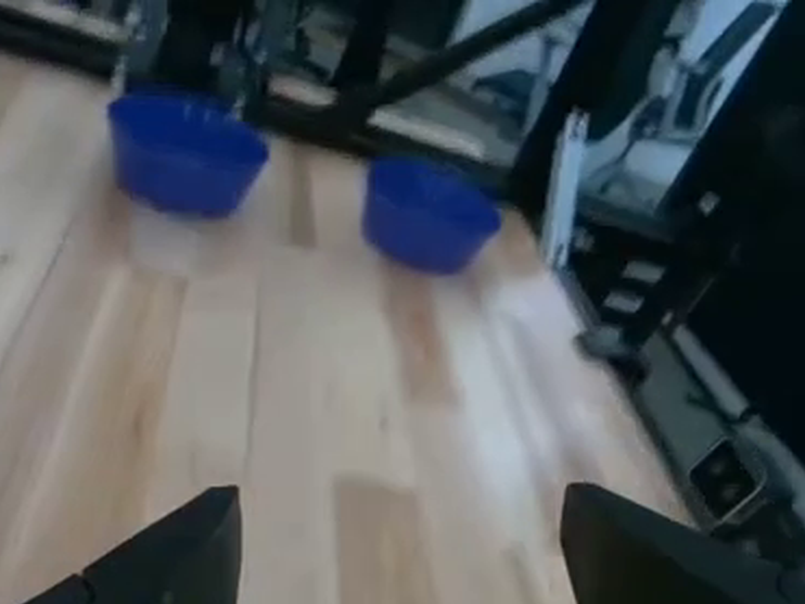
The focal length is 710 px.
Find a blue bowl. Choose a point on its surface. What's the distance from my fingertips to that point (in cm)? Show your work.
Where the fingertips would meet: at (410, 521), depth ≈ 11.0 cm
Blue bowl: at (189, 127), depth ≈ 55.4 cm
Forward = object depth - fingertip depth = 55.4 - 11.0 = 44.4 cm
Right of the fingertips ≈ -13.3 cm
Down from the fingertips ≈ -23.3 cm
Distance = sqrt(forward^2 + right^2 + down^2) = sqrt(44.4^2 + (-13.3)^2 + (-23.3)^2) = 51.9 cm
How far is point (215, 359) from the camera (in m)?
0.394
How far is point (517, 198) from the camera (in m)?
0.743
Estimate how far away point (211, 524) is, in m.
0.089
